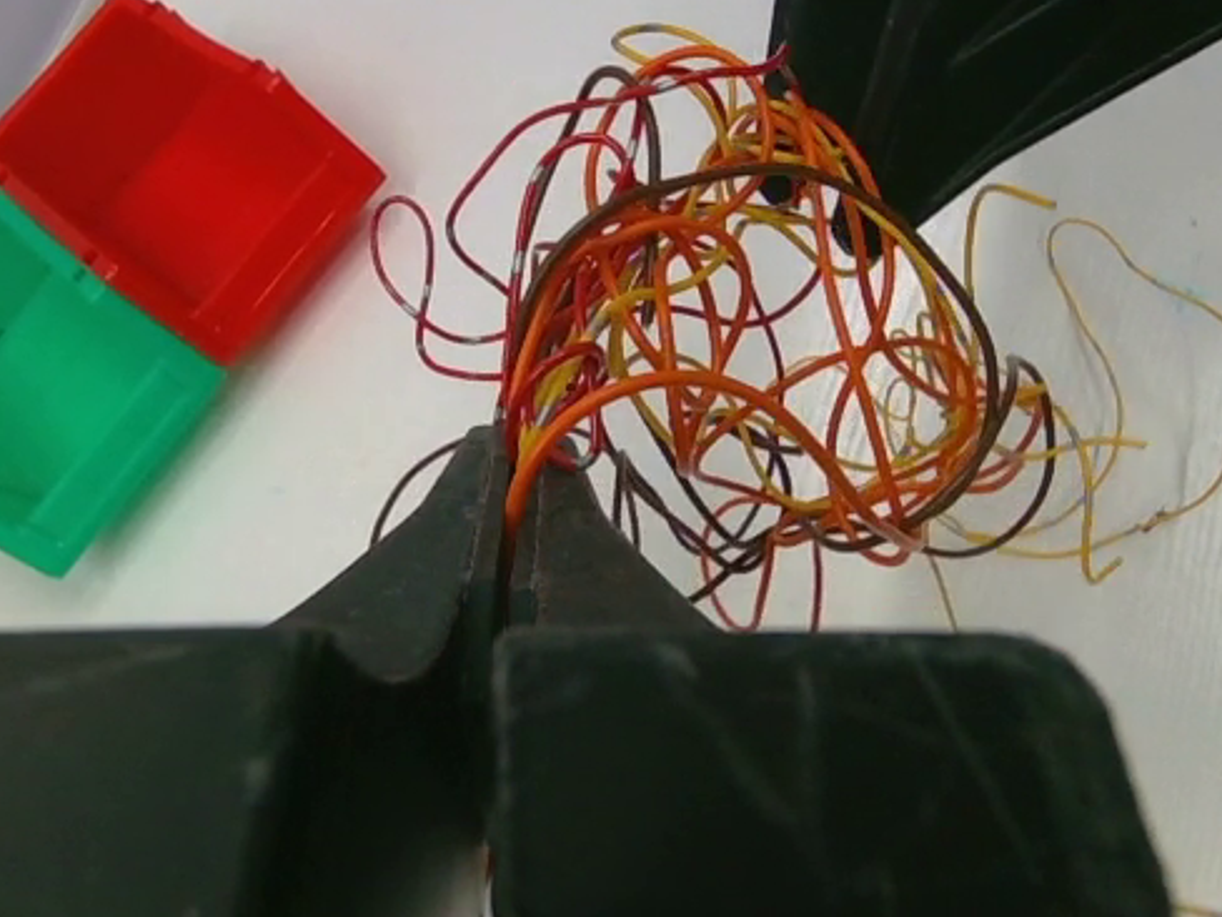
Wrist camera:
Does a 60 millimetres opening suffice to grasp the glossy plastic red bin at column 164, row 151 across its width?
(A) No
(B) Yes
A
